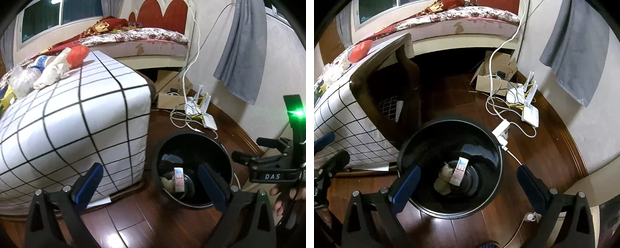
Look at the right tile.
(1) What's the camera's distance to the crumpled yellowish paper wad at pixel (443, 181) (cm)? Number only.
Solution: 41.0
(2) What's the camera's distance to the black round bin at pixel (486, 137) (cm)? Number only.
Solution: 28.3
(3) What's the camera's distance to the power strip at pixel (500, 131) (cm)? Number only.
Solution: 48.9
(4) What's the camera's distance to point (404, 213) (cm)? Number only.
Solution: 34.0
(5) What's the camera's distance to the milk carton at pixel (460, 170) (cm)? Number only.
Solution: 40.8
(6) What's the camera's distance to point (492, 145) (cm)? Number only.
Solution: 27.4
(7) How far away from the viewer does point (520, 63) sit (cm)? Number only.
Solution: 75.0
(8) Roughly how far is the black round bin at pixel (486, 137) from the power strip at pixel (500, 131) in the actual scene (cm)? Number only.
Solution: 22.7
